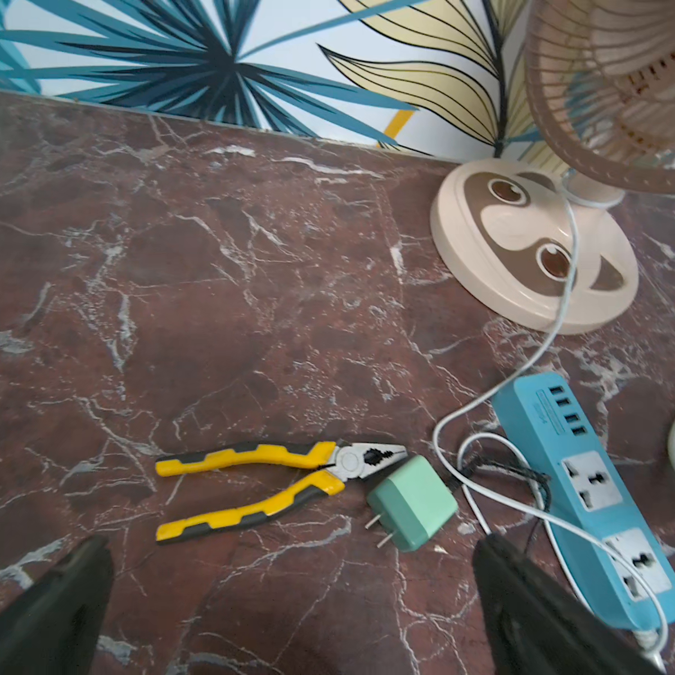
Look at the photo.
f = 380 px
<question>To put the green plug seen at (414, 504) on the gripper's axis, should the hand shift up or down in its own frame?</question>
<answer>down</answer>
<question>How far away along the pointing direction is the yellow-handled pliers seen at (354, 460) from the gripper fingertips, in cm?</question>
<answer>14.0 cm</answer>
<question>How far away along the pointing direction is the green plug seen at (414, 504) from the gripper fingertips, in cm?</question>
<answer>11.3 cm</answer>
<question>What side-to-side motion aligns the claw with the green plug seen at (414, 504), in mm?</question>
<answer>right by 81 mm</answer>
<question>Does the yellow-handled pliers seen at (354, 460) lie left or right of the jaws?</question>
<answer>right</answer>
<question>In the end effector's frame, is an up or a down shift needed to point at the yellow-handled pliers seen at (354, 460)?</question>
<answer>down</answer>
